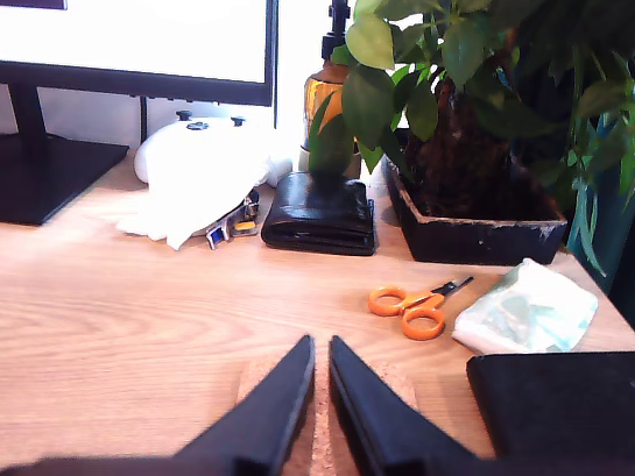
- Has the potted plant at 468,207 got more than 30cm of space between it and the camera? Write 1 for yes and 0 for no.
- 1
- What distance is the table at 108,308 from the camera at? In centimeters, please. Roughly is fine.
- It's 36cm away.
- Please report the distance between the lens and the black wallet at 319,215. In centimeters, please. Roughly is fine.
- Roughly 45cm from the viewpoint.
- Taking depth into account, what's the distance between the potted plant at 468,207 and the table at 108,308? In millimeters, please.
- 322mm or so.
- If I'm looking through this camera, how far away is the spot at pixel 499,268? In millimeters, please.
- It's about 442mm away.
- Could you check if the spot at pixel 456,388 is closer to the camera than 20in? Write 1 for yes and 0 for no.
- 1
